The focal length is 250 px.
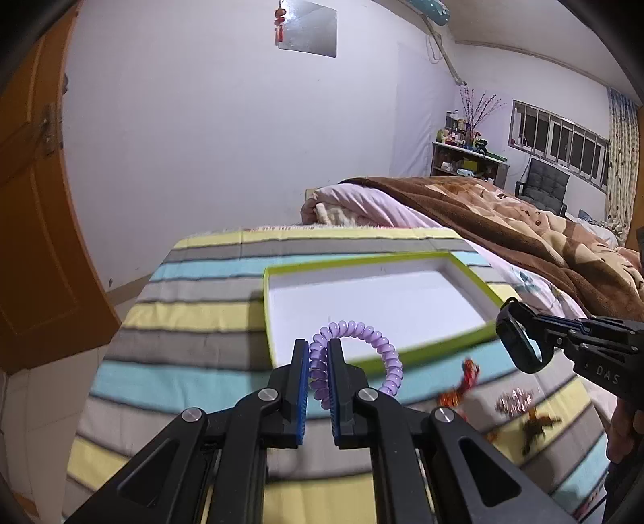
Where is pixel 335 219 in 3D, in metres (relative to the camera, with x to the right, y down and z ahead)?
(0.047, -0.182, 0.714)

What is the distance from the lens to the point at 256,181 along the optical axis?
1.237 m

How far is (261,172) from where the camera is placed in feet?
4.019

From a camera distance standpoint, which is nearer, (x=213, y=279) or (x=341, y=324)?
(x=341, y=324)

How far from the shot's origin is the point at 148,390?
17.8 cm

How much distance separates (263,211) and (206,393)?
128.7cm

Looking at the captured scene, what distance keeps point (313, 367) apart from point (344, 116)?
1.633 metres

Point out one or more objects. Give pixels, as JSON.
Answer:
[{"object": "dark ornament", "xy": [534, 427]}, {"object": "purple spiral hair tie", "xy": [362, 343]}]

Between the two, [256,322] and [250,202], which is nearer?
[256,322]

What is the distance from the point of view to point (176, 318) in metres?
0.260

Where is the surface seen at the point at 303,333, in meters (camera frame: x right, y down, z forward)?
(-0.017, 0.054, 0.254)

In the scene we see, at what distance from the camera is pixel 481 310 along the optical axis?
0.285 metres

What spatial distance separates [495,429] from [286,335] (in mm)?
233

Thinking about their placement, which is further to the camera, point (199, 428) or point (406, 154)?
point (406, 154)

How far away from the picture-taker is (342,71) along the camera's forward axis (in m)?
1.118

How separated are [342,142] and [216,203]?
883mm

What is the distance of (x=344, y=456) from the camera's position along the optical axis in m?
0.153

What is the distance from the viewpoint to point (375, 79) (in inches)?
49.95
